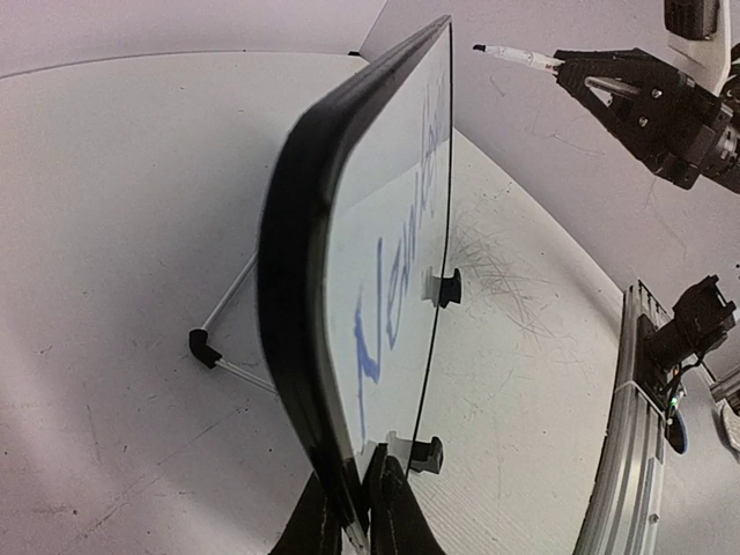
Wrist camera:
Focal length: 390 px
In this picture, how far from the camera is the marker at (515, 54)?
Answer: It's about 197 mm away.
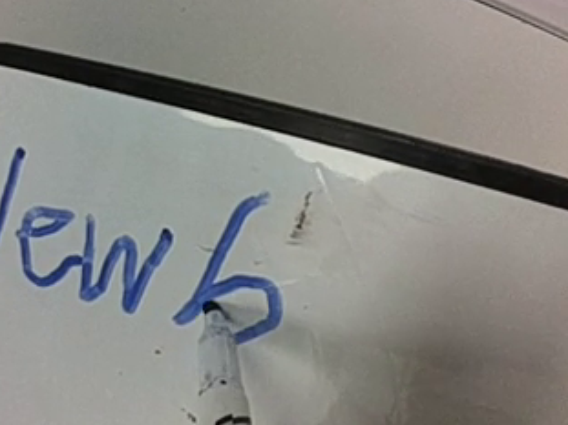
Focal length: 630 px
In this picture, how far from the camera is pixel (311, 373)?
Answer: It's about 144 mm away.
